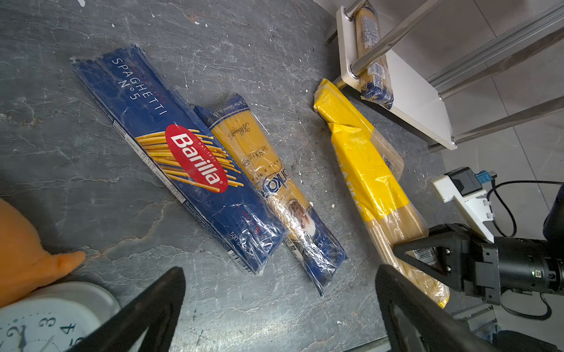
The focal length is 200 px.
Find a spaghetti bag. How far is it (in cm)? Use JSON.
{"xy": [173, 142], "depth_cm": 19.9}
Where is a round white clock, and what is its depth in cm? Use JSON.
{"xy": [48, 321], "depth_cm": 13.1}
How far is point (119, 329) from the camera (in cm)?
6.0
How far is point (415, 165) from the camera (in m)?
0.570
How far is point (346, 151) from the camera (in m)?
0.326
